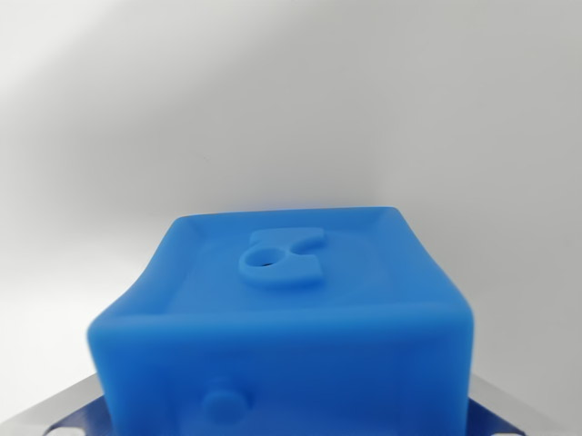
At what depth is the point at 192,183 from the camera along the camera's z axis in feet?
0.395

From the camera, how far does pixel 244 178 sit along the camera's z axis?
120 mm

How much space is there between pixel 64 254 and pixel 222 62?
0.222ft

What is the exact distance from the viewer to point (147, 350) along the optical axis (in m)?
0.073

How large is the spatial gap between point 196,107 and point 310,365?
0.232 ft

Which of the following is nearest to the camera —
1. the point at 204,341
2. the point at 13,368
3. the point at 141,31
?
the point at 204,341

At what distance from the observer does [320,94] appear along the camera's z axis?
113 mm

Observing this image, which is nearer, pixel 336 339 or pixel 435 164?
pixel 336 339

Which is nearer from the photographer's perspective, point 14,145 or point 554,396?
point 14,145

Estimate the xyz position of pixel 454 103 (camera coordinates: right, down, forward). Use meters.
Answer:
(0.038, -0.029, 0.114)

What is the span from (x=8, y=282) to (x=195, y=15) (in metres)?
0.089

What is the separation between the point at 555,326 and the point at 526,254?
0.081 feet

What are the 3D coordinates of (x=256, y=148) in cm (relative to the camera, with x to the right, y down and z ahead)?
(-1.1, -1.8, 11.8)

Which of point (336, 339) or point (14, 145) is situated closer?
point (336, 339)

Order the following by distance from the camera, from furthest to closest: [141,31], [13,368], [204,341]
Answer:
[13,368] → [141,31] → [204,341]

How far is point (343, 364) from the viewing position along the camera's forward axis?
75 millimetres

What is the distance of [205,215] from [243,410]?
0.051 meters

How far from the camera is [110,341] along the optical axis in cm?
7.3

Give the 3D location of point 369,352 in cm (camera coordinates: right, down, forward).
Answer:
(1.1, 2.1, 7.4)

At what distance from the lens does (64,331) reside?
0.134m

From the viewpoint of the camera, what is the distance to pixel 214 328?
0.238 feet

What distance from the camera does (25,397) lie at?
0.461ft

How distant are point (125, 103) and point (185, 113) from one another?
0.048ft
